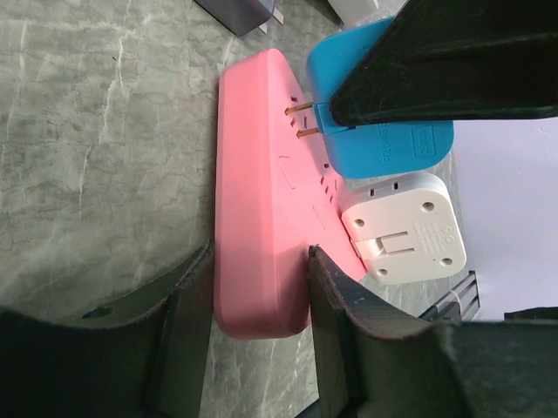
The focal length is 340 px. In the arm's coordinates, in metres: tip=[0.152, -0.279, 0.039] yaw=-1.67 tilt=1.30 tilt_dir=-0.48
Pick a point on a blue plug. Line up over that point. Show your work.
Blue plug: at (364, 151)
Going straight down, the gripper lands at: (264, 251)
Error right in the image ≈ 0.025 m
Error up in the image ≈ 0.046 m
Image right, in the arm's axes = (cos(yaw), sin(yaw)) = (cos(-1.67), sin(-1.67)) = (-0.099, -0.995)
Image up, in the arm's axes = (-sin(yaw), cos(yaw)) = (0.995, -0.099)
Move = error right * image right + error up * image up = 0.025 * (-0.099, -0.995) + 0.046 * (0.995, -0.099) = (0.043, -0.029) m
New position = tip + move = (0.152, -0.279) + (0.043, -0.029) = (0.195, -0.308) m
Distance to move = sqrt(0.043^2 + (-0.029)^2) = 0.052 m
Lined up before moving (within 0.02 m)? 0.052 >= 0.02, so no
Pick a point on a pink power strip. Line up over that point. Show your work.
Pink power strip: at (280, 187)
Going straight down, the gripper lands at: (264, 251)
Error right in the image ≈ -0.006 m, after correcting for the viewing angle (in raw pixels, the point is right of the landing spot)
Error up in the image ≈ 0.026 m
Image right, in the arm's axes = (cos(yaw), sin(yaw)) = (cos(-1.67), sin(-1.67)) = (-0.099, -0.995)
Image up, in the arm's axes = (-sin(yaw), cos(yaw)) = (0.995, -0.099)
Move = error right * image right + error up * image up = -0.006 * (-0.099, -0.995) + 0.026 * (0.995, -0.099) = (0.026, 0.003) m
New position = tip + move = (0.152, -0.279) + (0.026, 0.003) = (0.178, -0.276) m
Distance to move = sqrt(0.026^2 + 0.003^2) = 0.026 m
Lined up before moving (within 0.02 m)? 0.026 >= 0.02, so no
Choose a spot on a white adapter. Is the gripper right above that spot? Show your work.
White adapter: at (399, 221)
Going straight down, the gripper lands at: (264, 251)
Error right in the image ≈ 0.073 m
Error up in the image ≈ 0.021 m
Image right, in the arm's axes = (cos(yaw), sin(yaw)) = (cos(-1.67), sin(-1.67)) = (-0.099, -0.995)
Image up, in the arm's axes = (-sin(yaw), cos(yaw)) = (0.995, -0.099)
Move = error right * image right + error up * image up = 0.073 * (-0.099, -0.995) + 0.021 * (0.995, -0.099) = (0.014, -0.075) m
New position = tip + move = (0.152, -0.279) + (0.014, -0.075) = (0.166, -0.354) m
Distance to move = sqrt(0.014^2 + (-0.075)^2) = 0.076 m
Lined up (within 0.02 m)? 0.076 >= 0.02, so no
